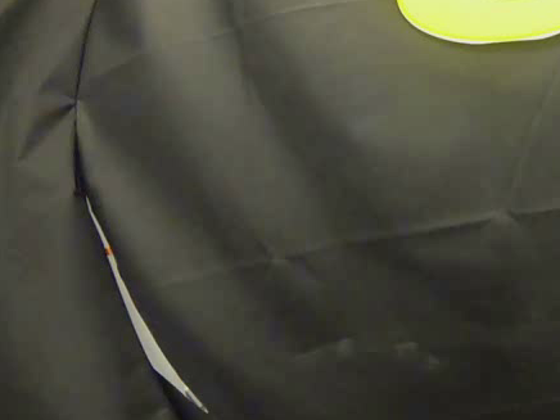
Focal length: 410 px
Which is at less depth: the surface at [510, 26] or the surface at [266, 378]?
the surface at [510, 26]

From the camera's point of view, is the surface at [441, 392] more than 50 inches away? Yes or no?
no

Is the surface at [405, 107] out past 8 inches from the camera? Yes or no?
yes

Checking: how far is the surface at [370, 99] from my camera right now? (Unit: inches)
20.3 inches

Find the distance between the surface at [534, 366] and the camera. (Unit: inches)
18.6 inches

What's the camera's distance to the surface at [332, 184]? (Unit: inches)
21.6 inches

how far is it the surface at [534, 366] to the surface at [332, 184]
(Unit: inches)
16.6 inches

